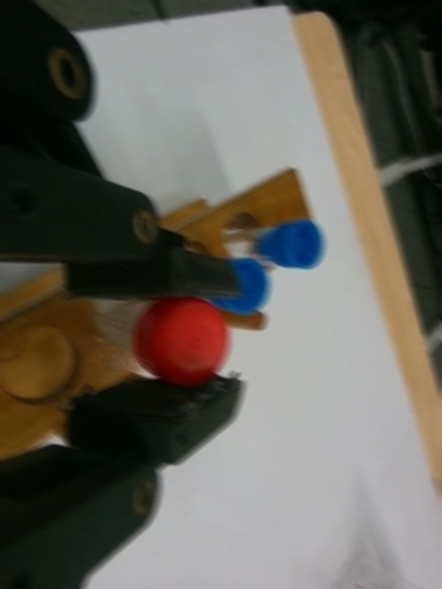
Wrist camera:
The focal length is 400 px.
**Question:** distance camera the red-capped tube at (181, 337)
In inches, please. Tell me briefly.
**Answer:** The camera is 3.5 inches from the red-capped tube at (181, 337).

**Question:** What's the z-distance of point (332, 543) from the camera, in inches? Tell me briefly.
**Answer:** That's 13.2 inches.

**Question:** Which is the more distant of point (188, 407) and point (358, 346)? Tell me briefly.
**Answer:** I think point (358, 346).

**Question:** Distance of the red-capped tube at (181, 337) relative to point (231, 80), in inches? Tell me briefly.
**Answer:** Around 9.7 inches.

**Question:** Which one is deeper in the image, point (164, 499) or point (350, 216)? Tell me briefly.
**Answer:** Point (350, 216) is deeper.

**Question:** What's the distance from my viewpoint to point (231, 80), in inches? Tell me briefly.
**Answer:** Approximately 10.9 inches.

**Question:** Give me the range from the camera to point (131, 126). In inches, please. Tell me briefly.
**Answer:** Somewhere near 9.0 inches.

